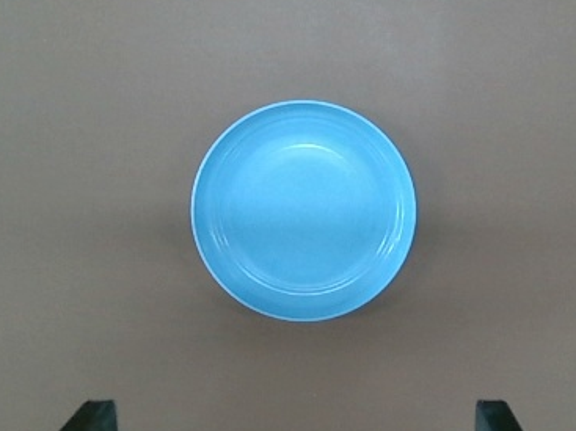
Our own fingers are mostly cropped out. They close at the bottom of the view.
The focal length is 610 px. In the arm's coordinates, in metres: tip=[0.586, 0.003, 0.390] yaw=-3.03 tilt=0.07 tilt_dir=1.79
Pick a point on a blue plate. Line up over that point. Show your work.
Blue plate: pixel (303, 212)
Spot straight below the gripper: (321, 187)
Gap right in the image ~ -0.016 m
Gap up in the image ~ -0.021 m
Image right, in the arm's axes = (cos(yaw), sin(yaw)) = (cos(-3.03), sin(-3.03)) = (-0.994, -0.111)
Image up, in the arm's axes = (-sin(yaw), cos(yaw)) = (0.111, -0.994)
Move = gap right * image right + gap up * image up = -0.016 * (-0.994, -0.111) + (-0.021) * (0.111, -0.994) = (0.014, 0.023) m
Goal = tip + move = (0.586, 0.003) + (0.014, 0.023) = (0.600, 0.026) m
Distance to move = sqrt(0.014**2 + 0.023**2) = 0.027 m
Lined up already (within 0.02 m)? 0.027 >= 0.02, so no
